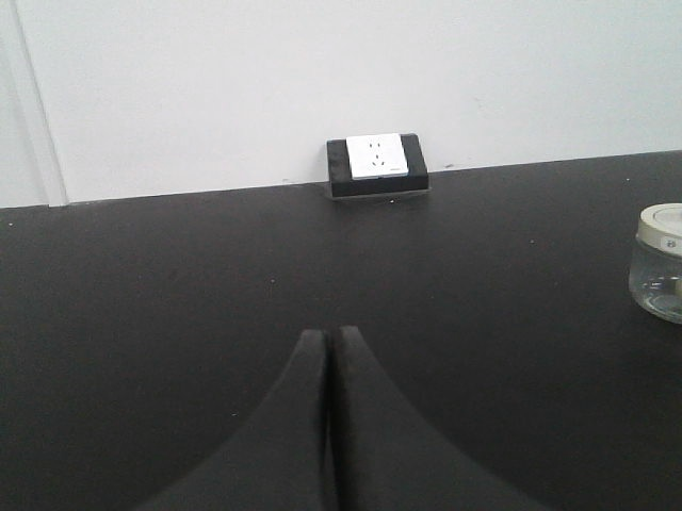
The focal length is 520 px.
What's the camera's distance to the point at [649, 300]?
Options: 19.7 cm | 42.8 cm

42.8 cm

I need to know: is the point at [596, 299] nearer the camera than the point at [520, 467] is?
Options: Yes | No

No

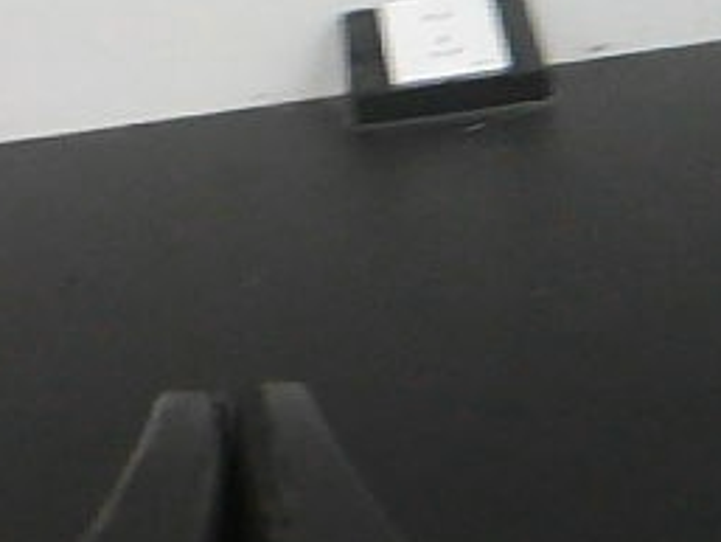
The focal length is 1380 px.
What's the camera's distance to the point at [694, 299]?
Options: 49.3 cm | 34.6 cm | 70.3 cm | 100.3 cm

70.3 cm

I need to know: is the point at [239, 102] nearer the camera than the point at [506, 217] is?
Options: Yes | No

No

